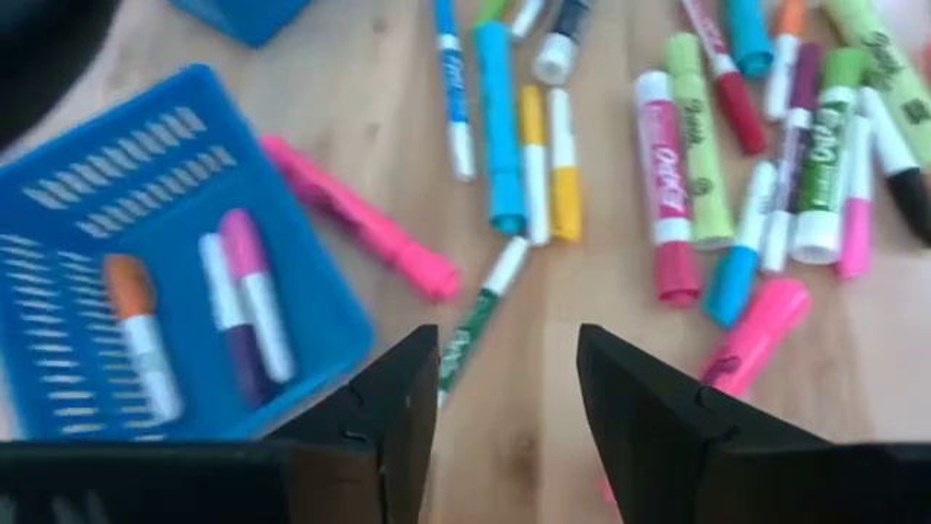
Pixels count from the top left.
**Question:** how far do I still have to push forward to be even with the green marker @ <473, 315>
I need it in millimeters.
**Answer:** Approx. 92 mm.

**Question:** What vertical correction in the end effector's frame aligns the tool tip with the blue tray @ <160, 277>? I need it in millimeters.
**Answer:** 27 mm down.

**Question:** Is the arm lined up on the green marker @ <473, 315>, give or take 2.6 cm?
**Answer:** No.

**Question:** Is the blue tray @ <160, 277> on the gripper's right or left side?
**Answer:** Left.

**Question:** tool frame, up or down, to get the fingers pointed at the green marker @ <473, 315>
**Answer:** Down.

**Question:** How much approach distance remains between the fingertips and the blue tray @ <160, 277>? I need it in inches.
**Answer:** Approx. 5 in.

